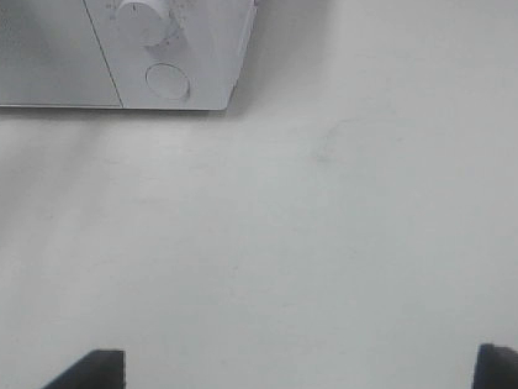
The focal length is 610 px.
Prompt: Tell me the width of the round button at (167,82) in the real world.
[1] 5.9 cm
[2] 3.5 cm
[3] 10.0 cm
[4] 2.1 cm
Response: 2

Prompt: Range to the round button at (167,82)?
[1] 29.8 cm
[2] 50.9 cm
Response: 2

Prompt: What's the camera's distance to the microwave?
[1] 45.8 cm
[2] 94.9 cm
Response: 1

